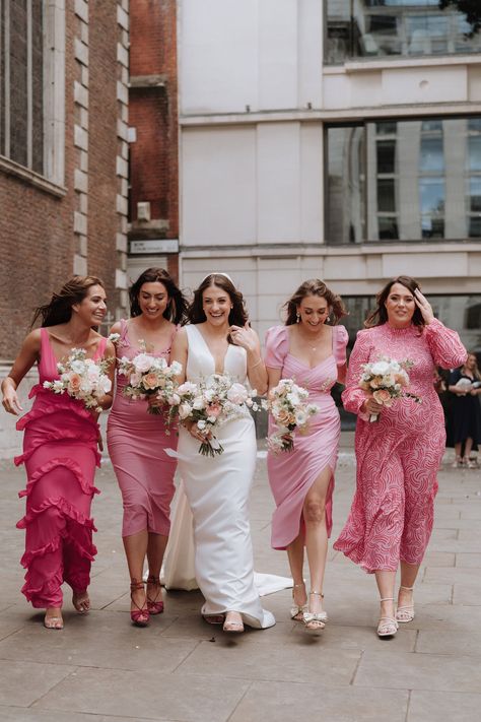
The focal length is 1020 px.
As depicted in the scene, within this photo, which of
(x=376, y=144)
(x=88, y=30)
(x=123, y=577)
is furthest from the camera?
(x=376, y=144)

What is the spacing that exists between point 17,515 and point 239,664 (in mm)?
5574

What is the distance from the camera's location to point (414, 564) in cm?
612

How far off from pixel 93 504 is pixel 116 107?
1166 centimetres

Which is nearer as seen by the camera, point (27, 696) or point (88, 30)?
point (27, 696)

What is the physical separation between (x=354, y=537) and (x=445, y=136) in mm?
17747

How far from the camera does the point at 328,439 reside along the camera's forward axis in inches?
241

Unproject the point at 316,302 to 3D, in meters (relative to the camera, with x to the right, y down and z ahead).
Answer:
(0.45, -0.35, 6.13)

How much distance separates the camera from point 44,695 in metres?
4.68

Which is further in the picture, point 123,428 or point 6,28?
point 6,28

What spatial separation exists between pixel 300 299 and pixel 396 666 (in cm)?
223

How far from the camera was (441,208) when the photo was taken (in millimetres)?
22562

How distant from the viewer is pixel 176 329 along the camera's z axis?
21.4 feet

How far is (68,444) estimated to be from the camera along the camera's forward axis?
6191 mm

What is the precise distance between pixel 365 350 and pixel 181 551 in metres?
1.91

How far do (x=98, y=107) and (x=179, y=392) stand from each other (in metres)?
15.2

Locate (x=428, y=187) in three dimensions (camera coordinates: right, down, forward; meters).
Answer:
(4.17, -3.84, 22.59)

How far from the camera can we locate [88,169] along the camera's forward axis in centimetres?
1931

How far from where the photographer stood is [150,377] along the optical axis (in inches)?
231

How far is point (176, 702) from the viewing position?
15.1ft

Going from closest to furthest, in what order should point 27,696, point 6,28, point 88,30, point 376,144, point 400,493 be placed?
point 27,696 < point 400,493 < point 6,28 < point 88,30 < point 376,144

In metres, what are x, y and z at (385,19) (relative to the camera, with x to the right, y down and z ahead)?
(3.23, -7.61, 22.77)

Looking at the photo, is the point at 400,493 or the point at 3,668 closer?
the point at 3,668
